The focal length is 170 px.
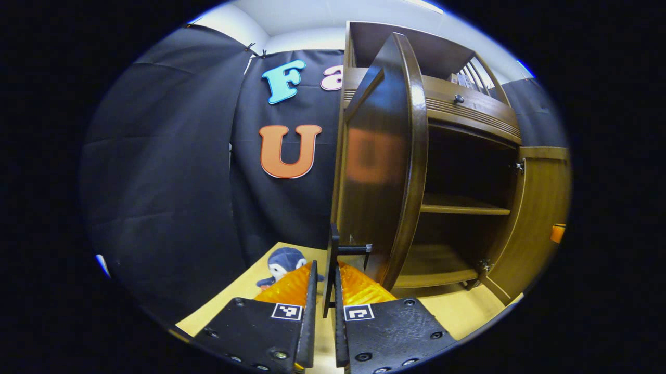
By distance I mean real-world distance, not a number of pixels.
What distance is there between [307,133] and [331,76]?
1.263 feet

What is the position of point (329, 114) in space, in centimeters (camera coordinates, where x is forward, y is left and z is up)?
(71.5, 1.2, 40.1)

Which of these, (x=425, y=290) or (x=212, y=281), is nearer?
(x=425, y=290)

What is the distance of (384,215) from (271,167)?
72.7 cm

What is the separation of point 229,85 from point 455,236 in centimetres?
133.8

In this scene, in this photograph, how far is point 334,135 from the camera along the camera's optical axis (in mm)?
732

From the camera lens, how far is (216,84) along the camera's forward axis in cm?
46.1

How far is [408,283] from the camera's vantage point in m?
0.37

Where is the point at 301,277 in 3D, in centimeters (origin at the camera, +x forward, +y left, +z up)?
(10.3, 2.2, -7.2)

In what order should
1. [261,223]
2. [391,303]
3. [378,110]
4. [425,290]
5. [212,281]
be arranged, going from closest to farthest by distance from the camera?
[391,303], [378,110], [425,290], [212,281], [261,223]

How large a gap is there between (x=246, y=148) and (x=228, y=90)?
0.36 metres

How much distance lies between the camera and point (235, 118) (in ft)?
2.18

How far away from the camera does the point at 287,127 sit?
2.417ft

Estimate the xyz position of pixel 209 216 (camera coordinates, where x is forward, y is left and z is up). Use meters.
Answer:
(0.579, 0.537, -0.136)

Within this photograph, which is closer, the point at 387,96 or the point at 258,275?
the point at 387,96

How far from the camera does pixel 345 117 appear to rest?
31.4 centimetres

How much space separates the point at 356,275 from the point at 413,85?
159 mm

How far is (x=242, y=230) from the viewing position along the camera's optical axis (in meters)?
0.81

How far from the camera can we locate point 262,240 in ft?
2.85

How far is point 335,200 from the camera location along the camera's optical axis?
1.221ft

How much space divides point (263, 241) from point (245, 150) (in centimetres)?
58.2

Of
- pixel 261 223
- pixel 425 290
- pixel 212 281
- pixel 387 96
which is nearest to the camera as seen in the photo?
pixel 387 96

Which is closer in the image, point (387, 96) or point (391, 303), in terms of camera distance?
point (391, 303)
